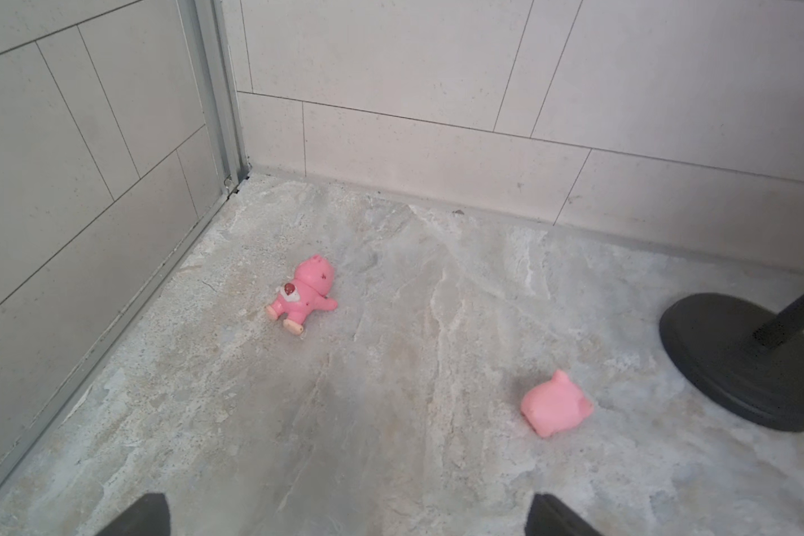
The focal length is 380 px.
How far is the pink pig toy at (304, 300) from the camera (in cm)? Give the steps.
Actual size ≈ 6.0 cm
Opposite edges: (284, 326), (332, 267)
Size in the image = √((332 − 284)² + (326 − 267)²) = 76 px
Distance from the camera = focal length × actual size / size in the image = 380 × 6.0 / 76 = 30.0 cm
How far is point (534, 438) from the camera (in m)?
0.259
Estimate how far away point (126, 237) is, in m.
0.326
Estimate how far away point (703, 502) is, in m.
0.235
